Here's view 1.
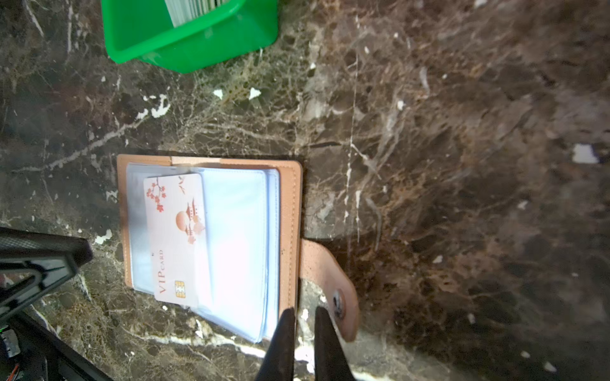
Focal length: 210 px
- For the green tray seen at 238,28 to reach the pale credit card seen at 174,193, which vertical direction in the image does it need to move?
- Down.
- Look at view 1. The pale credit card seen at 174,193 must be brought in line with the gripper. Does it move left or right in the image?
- Right.
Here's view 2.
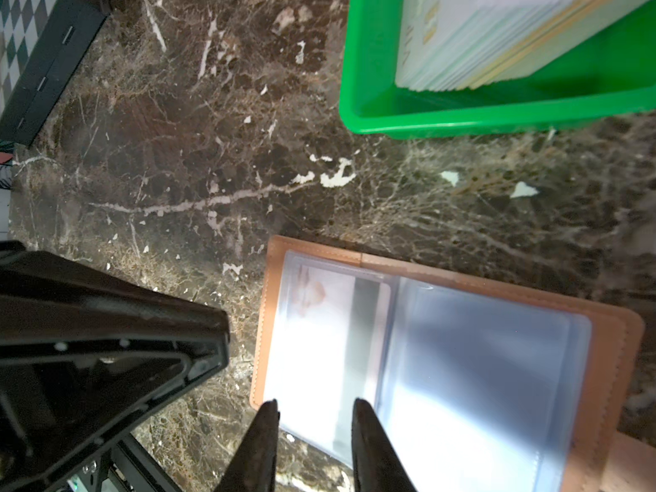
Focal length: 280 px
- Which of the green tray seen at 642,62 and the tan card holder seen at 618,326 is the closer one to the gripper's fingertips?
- The tan card holder.
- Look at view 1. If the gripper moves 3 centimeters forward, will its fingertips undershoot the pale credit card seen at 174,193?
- Yes.
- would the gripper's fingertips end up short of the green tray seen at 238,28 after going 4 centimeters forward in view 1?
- Yes.
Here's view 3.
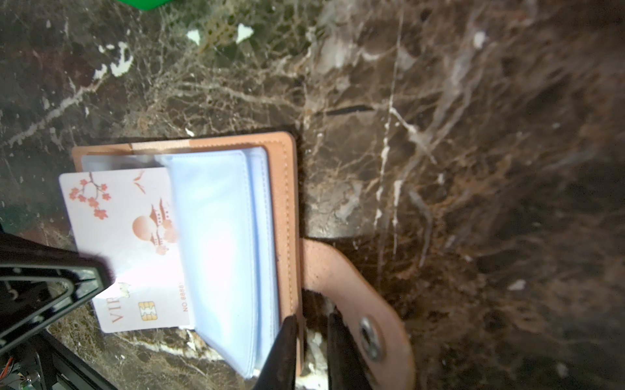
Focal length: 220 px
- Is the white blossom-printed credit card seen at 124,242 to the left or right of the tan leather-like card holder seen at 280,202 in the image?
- Left.
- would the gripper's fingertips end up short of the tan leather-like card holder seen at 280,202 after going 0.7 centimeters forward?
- Yes.
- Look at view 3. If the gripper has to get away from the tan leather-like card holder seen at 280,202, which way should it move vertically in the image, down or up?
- Down.
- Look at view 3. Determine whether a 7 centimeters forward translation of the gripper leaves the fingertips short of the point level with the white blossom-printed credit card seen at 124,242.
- No.
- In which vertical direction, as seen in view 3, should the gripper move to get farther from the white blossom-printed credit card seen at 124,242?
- Down.
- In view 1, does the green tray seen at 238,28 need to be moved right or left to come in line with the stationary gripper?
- Right.
